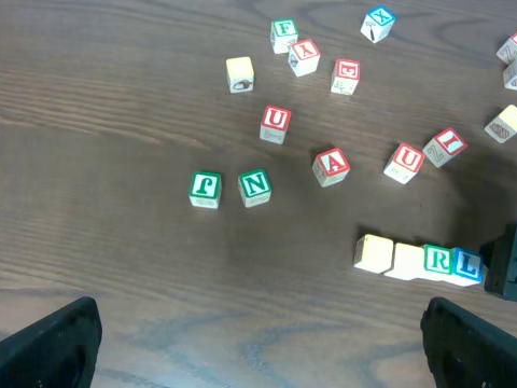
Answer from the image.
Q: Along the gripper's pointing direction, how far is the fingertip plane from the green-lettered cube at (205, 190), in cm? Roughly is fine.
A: 27 cm
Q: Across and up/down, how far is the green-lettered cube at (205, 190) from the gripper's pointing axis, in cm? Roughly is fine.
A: left by 6 cm, down by 9 cm
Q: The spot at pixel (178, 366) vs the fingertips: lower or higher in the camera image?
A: lower
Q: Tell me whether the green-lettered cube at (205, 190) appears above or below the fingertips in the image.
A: above
